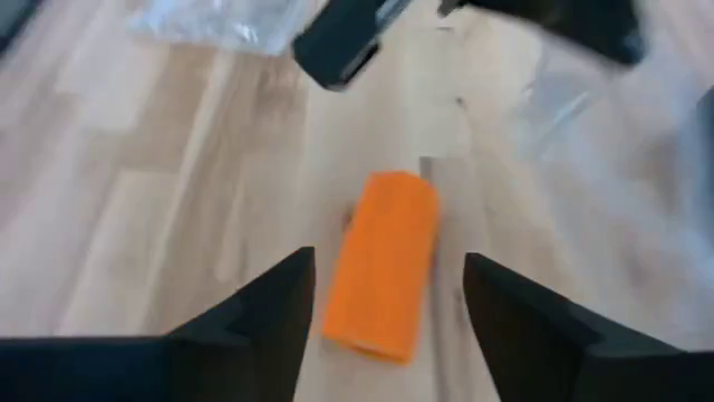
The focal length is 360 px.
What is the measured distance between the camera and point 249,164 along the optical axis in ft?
0.881

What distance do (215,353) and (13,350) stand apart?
0.75 inches

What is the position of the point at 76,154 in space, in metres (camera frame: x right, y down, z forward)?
(-0.213, -0.036, 0.270)

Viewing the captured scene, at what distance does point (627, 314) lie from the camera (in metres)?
0.221

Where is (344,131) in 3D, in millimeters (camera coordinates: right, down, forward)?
(-12, -56, 285)

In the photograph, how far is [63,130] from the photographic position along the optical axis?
280mm

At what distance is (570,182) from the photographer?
266 mm

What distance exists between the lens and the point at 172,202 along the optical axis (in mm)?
252

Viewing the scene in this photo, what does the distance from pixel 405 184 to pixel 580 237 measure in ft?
0.430

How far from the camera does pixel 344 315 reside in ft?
0.591

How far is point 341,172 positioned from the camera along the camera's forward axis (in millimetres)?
267

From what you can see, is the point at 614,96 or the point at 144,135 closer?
the point at 144,135

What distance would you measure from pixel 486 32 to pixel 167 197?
12.43 inches

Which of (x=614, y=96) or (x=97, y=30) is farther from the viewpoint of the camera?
(x=97, y=30)

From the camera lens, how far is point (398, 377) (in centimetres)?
20.2

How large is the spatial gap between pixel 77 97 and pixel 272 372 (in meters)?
0.337

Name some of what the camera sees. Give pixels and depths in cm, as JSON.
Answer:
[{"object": "orange roll", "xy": [392, 223], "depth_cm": 20.3}]
